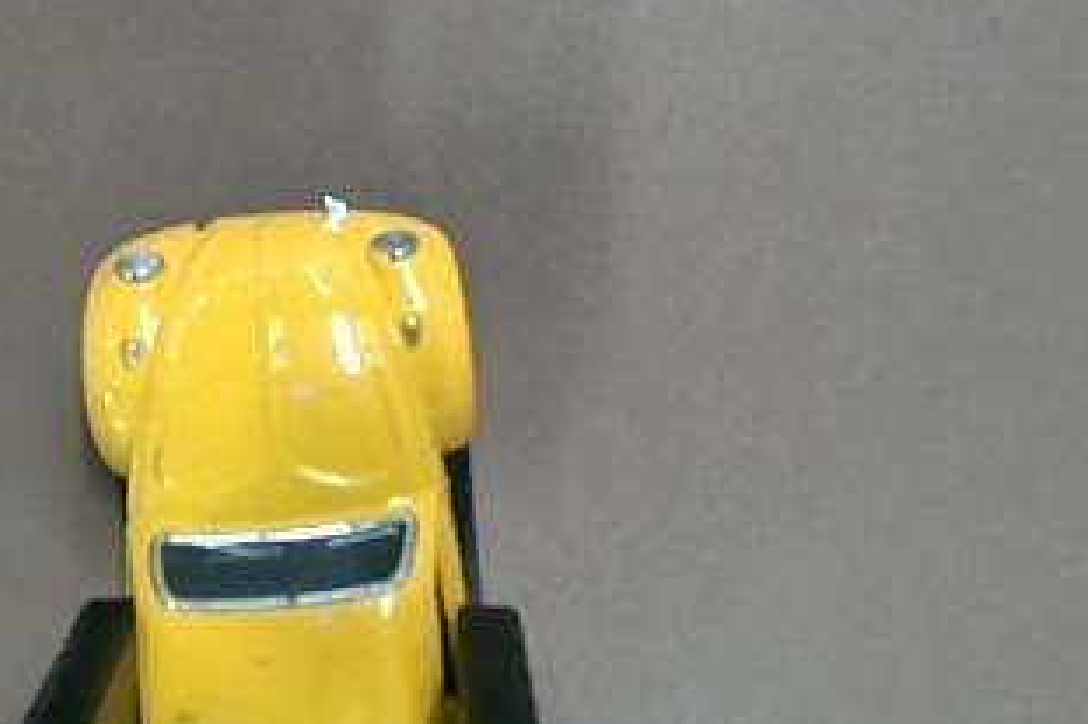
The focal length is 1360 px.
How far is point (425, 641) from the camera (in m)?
0.14
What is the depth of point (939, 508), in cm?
17.9
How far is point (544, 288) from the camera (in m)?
0.18
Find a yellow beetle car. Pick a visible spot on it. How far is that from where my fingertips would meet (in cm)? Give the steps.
Where the fingertips would meet: pixel (308, 683), depth ≈ 16.4 cm
Yellow beetle car: pixel (274, 358), depth ≈ 14.6 cm
Forward = object depth - fingertip depth = 14.6 - 16.4 = -1.8 cm
Right of the fingertips ≈ -0.2 cm
Down from the fingertips ≈ -4.2 cm
Total distance = √(forward² + right² + down²) = √((-1.8)² + (-0.2)² + (-4.2)²) = 4.6 cm
